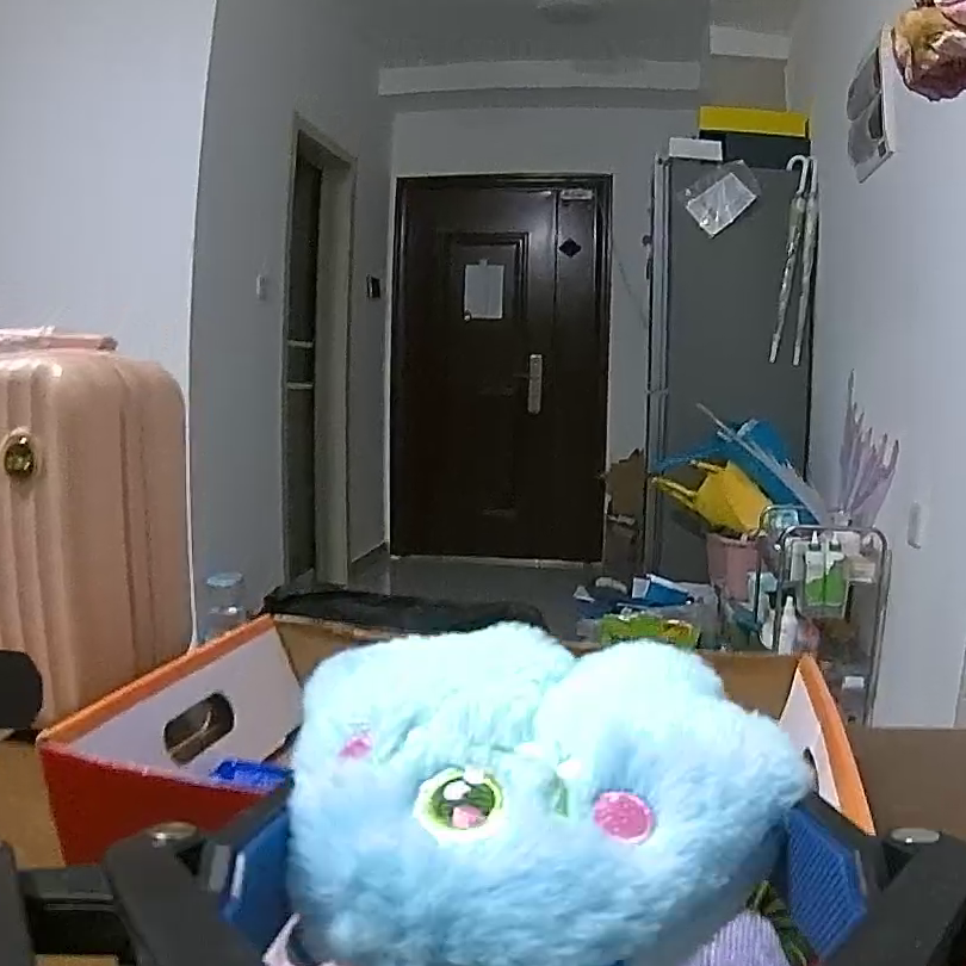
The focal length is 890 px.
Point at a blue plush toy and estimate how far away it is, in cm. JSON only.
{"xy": [532, 794], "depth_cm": 11.5}
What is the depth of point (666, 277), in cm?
283.8
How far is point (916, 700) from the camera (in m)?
1.677
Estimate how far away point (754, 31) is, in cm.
314.4
